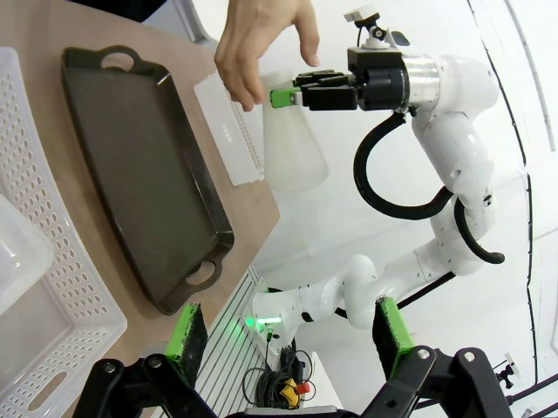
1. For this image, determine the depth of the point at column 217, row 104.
About 27.3 in.
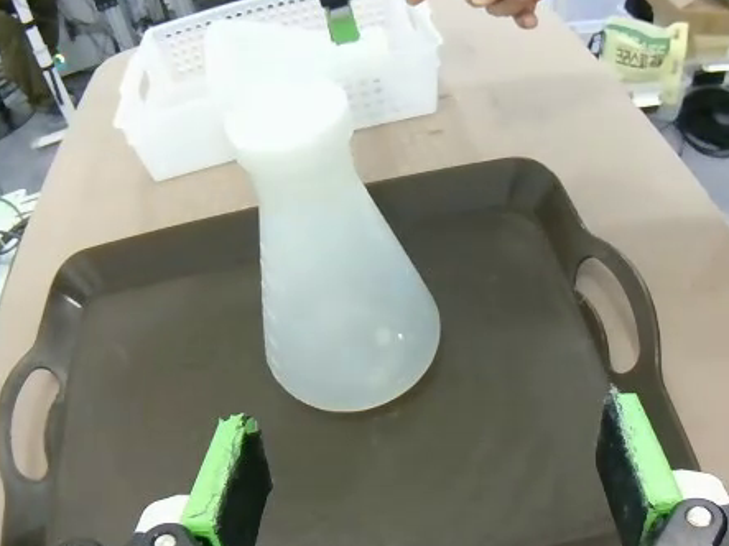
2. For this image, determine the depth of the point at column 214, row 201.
About 19.4 in.
